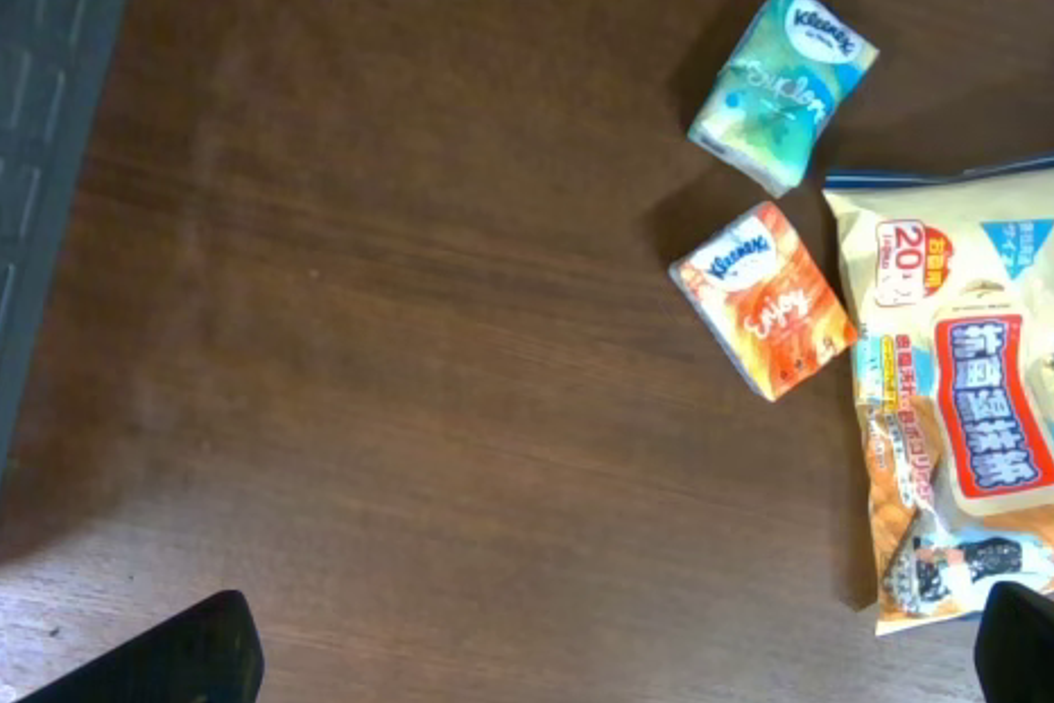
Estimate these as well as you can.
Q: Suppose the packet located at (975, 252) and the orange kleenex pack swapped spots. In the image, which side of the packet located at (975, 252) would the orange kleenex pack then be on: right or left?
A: right
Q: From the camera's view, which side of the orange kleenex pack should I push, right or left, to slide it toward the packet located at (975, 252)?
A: left
